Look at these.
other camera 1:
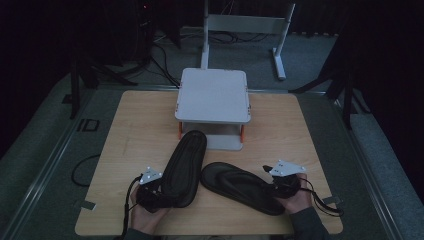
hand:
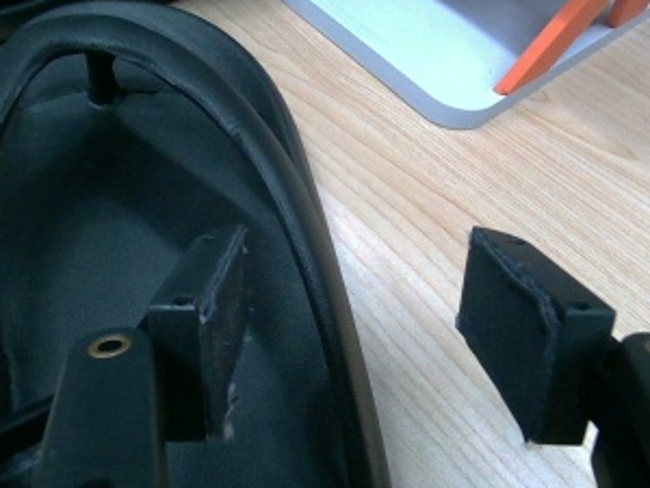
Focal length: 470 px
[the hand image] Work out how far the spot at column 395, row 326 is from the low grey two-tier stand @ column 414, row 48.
My estimate is 14.5 centimetres.

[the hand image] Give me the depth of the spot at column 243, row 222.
It's roughly 17.4 centimetres from the lens.

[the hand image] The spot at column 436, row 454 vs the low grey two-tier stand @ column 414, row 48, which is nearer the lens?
The spot at column 436, row 454, it seems.

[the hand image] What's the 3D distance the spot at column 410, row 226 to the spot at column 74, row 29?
approx 13.1 centimetres

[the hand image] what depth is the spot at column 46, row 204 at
About 16.7 centimetres.

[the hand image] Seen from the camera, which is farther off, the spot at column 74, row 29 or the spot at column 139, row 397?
It's the spot at column 74, row 29.

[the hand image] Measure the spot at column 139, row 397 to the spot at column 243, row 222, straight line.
Roughly 12.0 centimetres.

